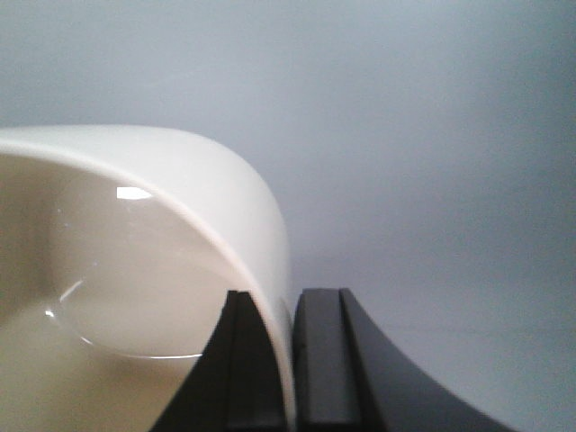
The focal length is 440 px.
- For the surface at 124,269 and the surface at 264,280, how much farther from the camera is the first?
- about 2.6 in
- Which of the surface at 67,355 and the white bin @ 181,199 is at the front, depth-wise?
- the white bin @ 181,199
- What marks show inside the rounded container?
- bright, shiny light reflections
- camera to the surface at 261,252 distance pls
- about 4.7 in
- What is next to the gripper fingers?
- A rounded, off-white container is next to the gripper fingers.
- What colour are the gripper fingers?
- dark grey or black
